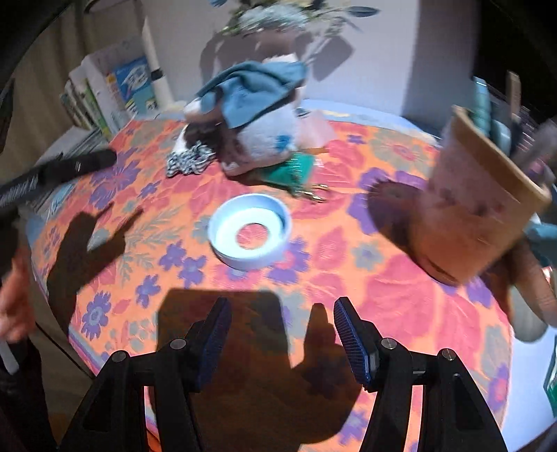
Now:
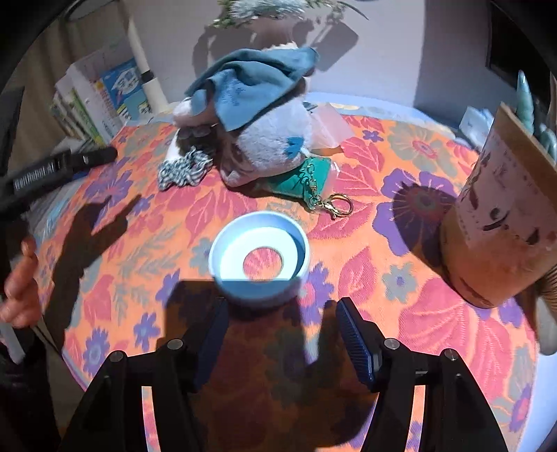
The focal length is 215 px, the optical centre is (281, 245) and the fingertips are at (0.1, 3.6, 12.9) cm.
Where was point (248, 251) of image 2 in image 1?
[240, 226]
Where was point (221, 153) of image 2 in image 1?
[223, 148]
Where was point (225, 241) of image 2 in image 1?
[221, 217]
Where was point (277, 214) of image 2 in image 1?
[266, 195]
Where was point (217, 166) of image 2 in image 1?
[218, 158]
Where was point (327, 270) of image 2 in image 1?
[304, 242]
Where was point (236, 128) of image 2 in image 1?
[238, 126]
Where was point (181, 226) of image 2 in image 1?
[185, 206]
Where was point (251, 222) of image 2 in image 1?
[244, 203]
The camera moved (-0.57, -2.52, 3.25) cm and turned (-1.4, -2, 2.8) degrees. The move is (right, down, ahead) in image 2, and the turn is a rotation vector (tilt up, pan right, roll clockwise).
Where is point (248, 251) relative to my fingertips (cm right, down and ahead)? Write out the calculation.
Match in image 1: (240, 226)
Lens distortion: small
Without the rotation = (240, 226) rotated by (1.4, 2, -2.8) degrees = (247, 223)
Parallax in y = 223 − 251 = -28 px
Pixels from centre = 223 − 245 = -22 px
Depth = (focal length × move down − pixels from centre × move ahead) ÷ parallax = (215 × (-2.52) − (-22) × 3.25) ÷ (-28) = (-541.8 − (-71.5)) ÷ (-28) = -470.3 ÷ (-28) = 16.8 cm
Right of the camera = (x − centre x) × depth ÷ focal length = (248 − 281) × 16.8 ÷ 215 = -2.6 cm
Down from the camera = (y − centre y) × depth ÷ focal length = (251 − 245) × 16.8 ÷ 215 = 0.5 cm
From the fingertips = (right, down, depth) − fingertips = (-2.6, 0.5, 16.8) − (0.1, 3.6, 12.9) = (-2.7, -3.1, 3.9) cm
If I closed now, would that point be between the fingertips? no
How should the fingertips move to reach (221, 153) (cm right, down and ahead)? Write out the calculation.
Match in image 1: (223, 148)
Lens distortion: too large to triangulate
Depth by eye ≈ 23.1 cm
Right of the camera ≈ -7.1 cm
Down from the camera ≈ -10.9 cm
From the fingertips = (right, down, depth) − fingertips = (-7.1, -10.9, 23.1) − (0.1, 3.6, 12.9) = (-7.2, -14.5, 10.2) cm
If I closed now, would that point be between the fingertips? no
